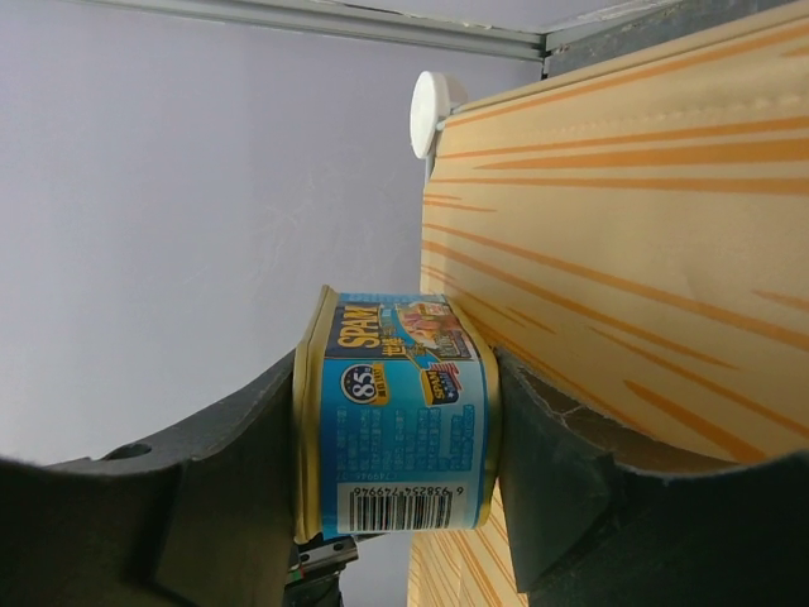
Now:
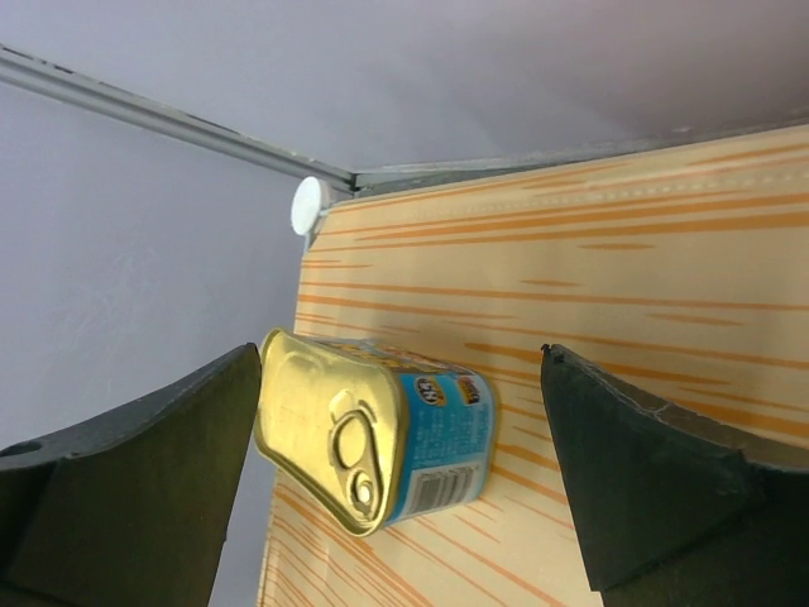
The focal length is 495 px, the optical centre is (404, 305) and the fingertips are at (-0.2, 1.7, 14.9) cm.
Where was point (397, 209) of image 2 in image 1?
[515, 120]
